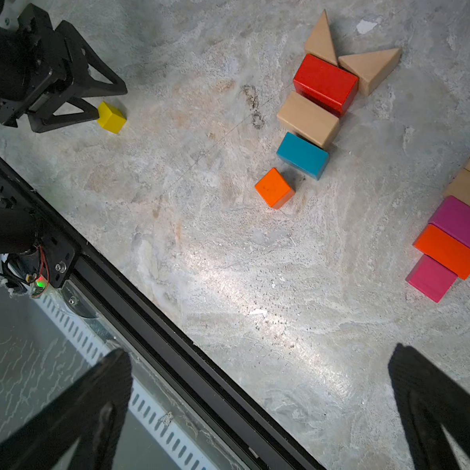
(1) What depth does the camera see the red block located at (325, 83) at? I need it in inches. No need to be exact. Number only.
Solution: 11
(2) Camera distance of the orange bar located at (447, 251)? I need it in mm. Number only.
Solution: 248
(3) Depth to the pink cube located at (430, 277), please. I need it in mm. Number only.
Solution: 251
